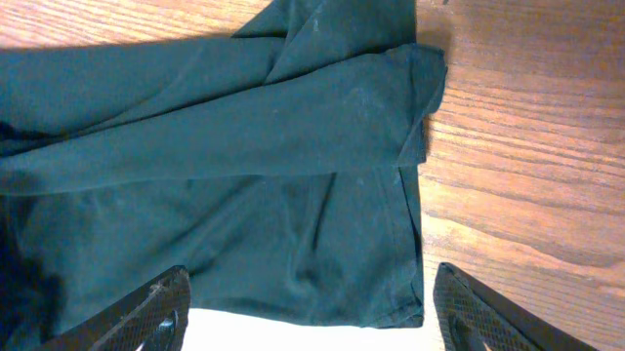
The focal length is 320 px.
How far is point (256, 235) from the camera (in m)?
0.270
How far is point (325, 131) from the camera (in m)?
0.238
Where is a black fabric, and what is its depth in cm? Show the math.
Position in the image: (213, 155)
Edges: (216, 38), (229, 310)
Size in the image = sqrt((229 - 216)^2 + (310 - 38)^2) = 272 px
Physical size: about 23.3 cm
Distance from the camera = focal length * physical size / size in the image = 320 * 23.3 / 272 = 27.4 cm
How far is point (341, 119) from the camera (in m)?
0.233
